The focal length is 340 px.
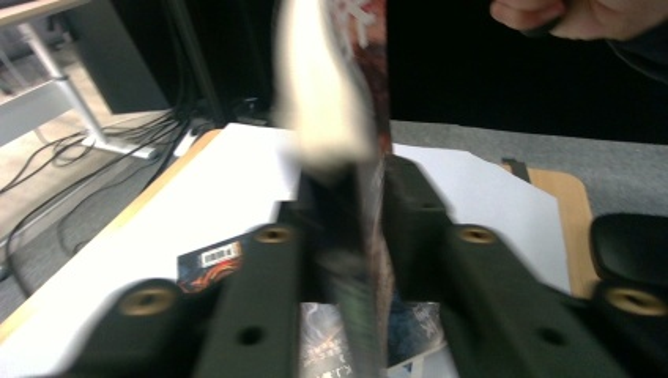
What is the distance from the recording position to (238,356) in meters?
0.04

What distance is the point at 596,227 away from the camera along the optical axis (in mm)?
366

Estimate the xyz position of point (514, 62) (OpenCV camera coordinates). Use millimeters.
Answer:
(567, -397, 1063)

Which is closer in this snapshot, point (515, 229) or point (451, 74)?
point (515, 229)

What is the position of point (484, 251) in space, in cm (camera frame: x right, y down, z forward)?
(2.9, 1.2, 6.6)

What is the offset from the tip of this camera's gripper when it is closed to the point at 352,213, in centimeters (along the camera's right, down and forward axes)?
(-0.6, 0.4, -3.5)

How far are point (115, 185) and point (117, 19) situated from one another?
72.9 centimetres

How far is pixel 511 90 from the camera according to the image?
1130mm

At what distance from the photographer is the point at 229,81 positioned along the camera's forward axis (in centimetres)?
163.1

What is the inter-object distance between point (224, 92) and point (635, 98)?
156.5 centimetres

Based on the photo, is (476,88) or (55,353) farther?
(476,88)

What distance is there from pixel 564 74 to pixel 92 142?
2250 millimetres

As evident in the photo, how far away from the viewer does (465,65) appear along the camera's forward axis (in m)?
1.12

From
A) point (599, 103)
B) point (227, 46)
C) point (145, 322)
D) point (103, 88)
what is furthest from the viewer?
point (103, 88)

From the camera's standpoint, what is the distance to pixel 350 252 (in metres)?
0.08

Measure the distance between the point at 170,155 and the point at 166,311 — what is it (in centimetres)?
188.0

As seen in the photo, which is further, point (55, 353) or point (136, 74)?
point (136, 74)

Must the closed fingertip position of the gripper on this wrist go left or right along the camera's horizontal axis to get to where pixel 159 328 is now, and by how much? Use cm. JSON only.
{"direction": "left", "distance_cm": 3.6}

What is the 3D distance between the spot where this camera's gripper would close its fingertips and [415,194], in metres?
0.03

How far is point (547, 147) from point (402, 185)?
1.73 m

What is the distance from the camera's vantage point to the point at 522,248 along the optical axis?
0.35m

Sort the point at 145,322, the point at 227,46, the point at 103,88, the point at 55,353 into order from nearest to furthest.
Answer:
the point at 145,322 → the point at 55,353 → the point at 227,46 → the point at 103,88

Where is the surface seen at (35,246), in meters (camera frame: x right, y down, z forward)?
(-1.195, 0.232, 1.360)

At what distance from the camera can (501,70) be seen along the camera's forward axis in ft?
3.59

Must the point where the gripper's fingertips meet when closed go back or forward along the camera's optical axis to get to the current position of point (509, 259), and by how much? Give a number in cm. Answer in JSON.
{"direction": "back", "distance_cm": 4.8}

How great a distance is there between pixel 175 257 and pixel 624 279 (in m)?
0.46

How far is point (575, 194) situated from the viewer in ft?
1.41
